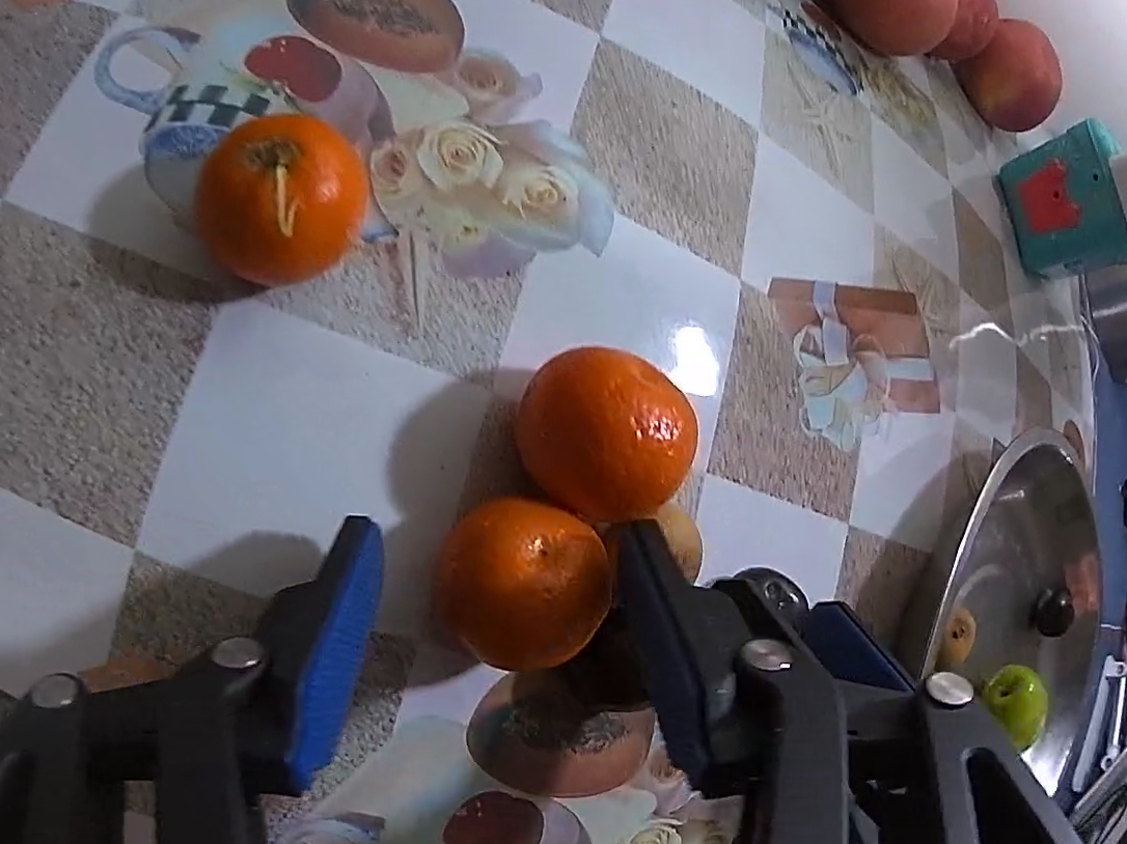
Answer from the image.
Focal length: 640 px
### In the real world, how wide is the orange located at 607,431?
3.9 cm.

